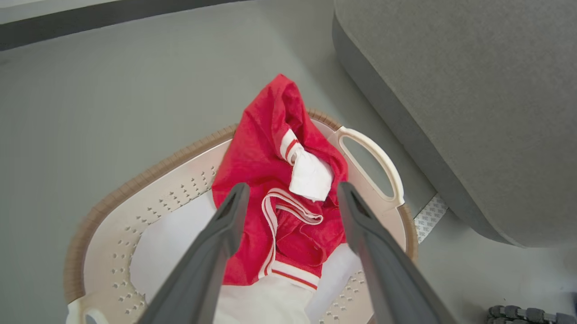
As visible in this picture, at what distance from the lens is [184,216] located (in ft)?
0.874

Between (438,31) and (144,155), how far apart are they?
1.491 ft

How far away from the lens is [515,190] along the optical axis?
0.295 m

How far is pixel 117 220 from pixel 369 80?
43.7cm

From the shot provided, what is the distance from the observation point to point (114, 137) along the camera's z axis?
32.8cm

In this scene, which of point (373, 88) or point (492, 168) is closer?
point (492, 168)

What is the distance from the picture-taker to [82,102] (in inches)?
13.00

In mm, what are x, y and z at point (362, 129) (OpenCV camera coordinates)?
(160, -93, 473)

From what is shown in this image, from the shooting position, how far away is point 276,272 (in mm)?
243

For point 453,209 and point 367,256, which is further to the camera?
point 453,209

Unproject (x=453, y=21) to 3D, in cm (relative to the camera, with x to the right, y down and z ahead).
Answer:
(20.8, -19.2, 26.4)

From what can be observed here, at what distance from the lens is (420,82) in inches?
13.02

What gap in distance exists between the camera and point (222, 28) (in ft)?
1.511

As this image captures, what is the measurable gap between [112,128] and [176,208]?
19.2cm

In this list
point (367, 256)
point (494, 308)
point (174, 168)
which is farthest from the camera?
point (494, 308)

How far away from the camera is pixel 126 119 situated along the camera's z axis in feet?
1.121

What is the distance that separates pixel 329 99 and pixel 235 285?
39.9 cm

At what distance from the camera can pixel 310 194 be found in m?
0.223

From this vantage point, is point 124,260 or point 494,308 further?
point 494,308

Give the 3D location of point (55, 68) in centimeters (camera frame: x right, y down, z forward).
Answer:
(-38.5, -17.2, 33.4)

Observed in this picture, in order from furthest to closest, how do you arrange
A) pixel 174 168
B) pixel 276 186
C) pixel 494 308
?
pixel 494 308, pixel 276 186, pixel 174 168

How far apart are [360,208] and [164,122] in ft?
1.213

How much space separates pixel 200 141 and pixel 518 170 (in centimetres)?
40.5
